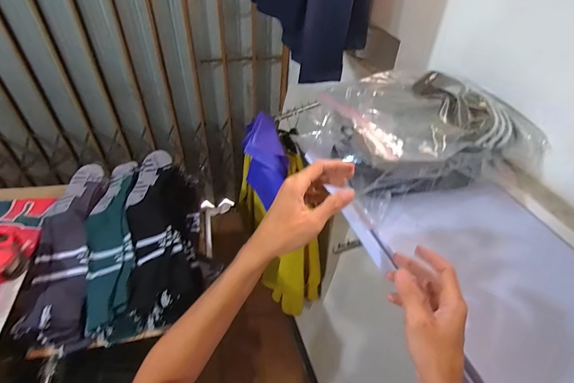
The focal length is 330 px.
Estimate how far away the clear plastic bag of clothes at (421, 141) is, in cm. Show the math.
Edge pixels: (301, 148), (526, 117)
True size: about 44.2 cm
Size in pixels = sqrt((526 - 301)^2 + (148 - 117)^2) = 227 px
Depth = focal length * true size / size in pixels = 330 * 44.2 / 227 = 64.3 cm
